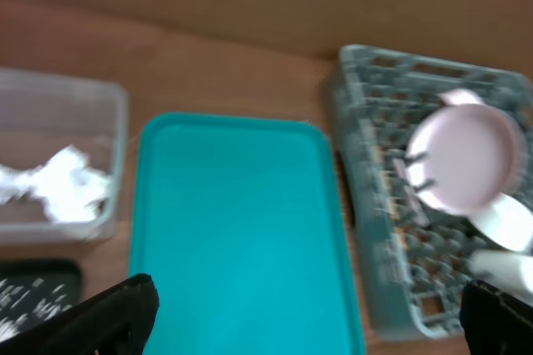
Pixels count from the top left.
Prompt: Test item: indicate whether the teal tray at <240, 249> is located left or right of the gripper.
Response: left

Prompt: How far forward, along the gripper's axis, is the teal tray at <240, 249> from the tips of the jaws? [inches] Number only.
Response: 11.8

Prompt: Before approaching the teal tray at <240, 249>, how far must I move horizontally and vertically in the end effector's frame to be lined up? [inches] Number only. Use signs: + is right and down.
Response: (-4.0, 8.8)

